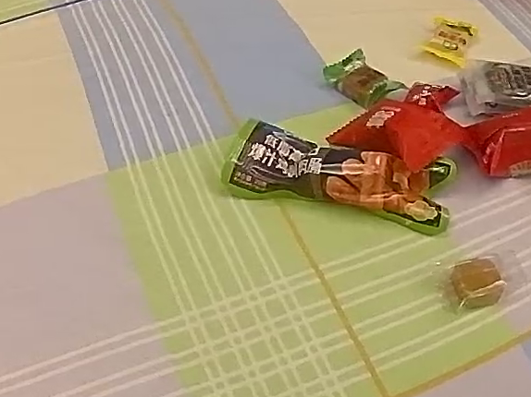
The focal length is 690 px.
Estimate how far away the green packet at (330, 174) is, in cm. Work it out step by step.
Physical span ≈ 10.2 cm
Edges: (227, 153), (425, 194)
Span in the image = √((425 - 227)² + (194 - 153)²) = 202 px
Distance = focal length × physical span / span in the image = 690 × 10.2 / 202 = 34.8 cm
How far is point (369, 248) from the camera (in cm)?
33.9
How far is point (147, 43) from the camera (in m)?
0.415
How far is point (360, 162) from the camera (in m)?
0.335
